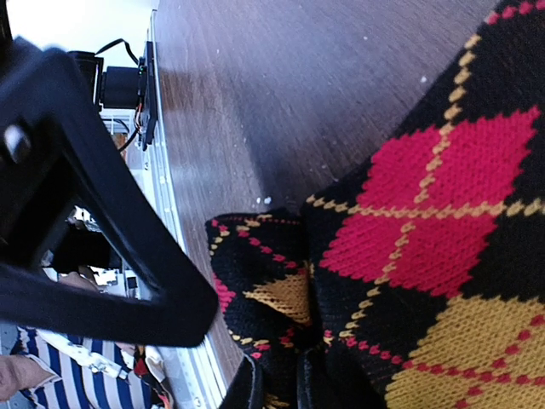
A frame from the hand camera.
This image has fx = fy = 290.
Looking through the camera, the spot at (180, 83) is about 22 centimeters away.
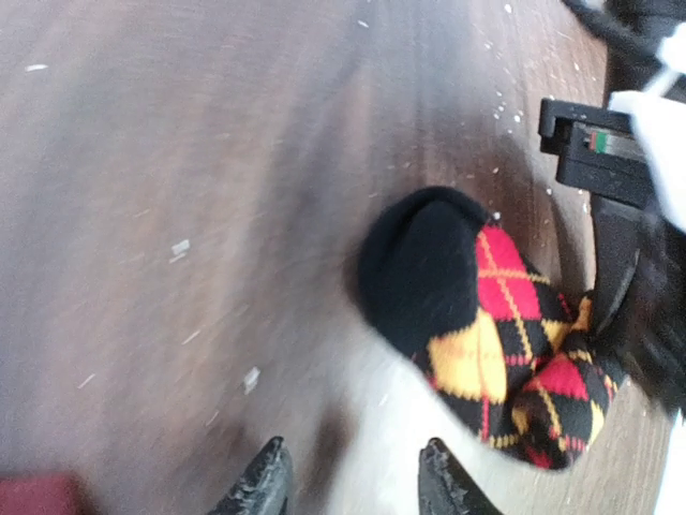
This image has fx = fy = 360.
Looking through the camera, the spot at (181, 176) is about 11 centimeters away.
